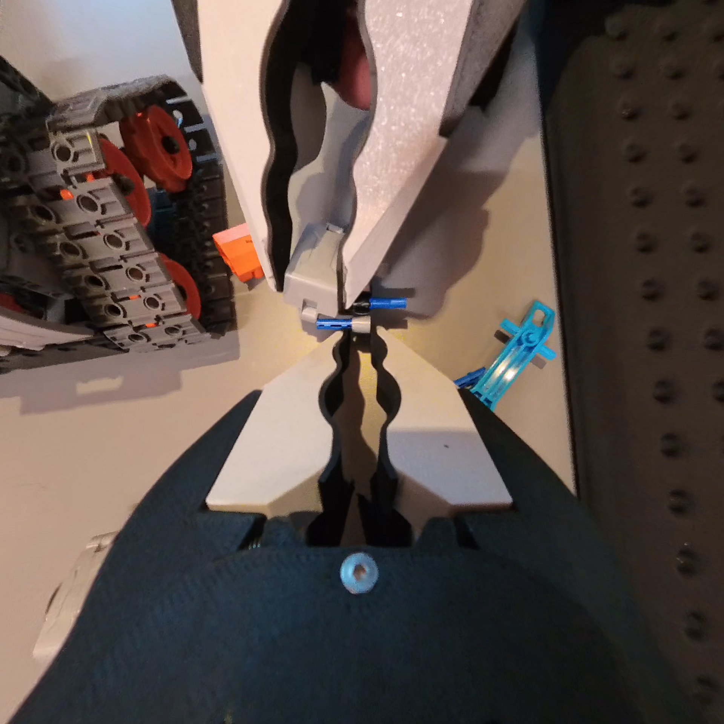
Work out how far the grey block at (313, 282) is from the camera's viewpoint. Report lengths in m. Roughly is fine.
about 0.12 m

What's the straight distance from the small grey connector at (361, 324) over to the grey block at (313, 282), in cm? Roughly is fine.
about 3 cm

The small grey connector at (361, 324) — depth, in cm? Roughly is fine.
about 13 cm

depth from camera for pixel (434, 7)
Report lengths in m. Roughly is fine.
about 0.07 m

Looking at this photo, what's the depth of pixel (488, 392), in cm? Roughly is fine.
about 14 cm

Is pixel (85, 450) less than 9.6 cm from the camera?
no

